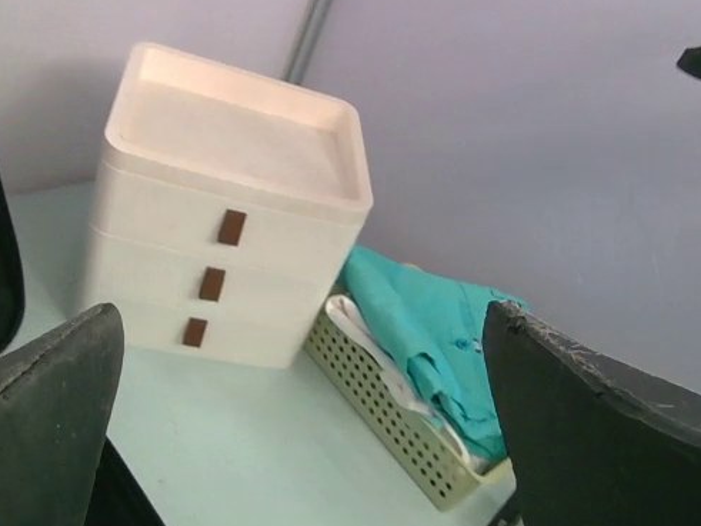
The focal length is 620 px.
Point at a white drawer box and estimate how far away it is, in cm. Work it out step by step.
Location: (143, 273)
Endpoints: (86, 269), (313, 315)
Span in pixels = √((313 − 86)² + (315 − 269)²) = 232 px
Physical span ≈ 25.0 cm
Distance = focal length × physical span ÷ span in pixels = 620 × 25.0 ÷ 232 = 66.8 cm
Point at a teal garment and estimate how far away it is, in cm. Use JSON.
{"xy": [420, 346], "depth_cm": 60.7}
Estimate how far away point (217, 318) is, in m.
0.686
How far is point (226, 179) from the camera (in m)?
0.579
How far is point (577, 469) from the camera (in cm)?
9.7
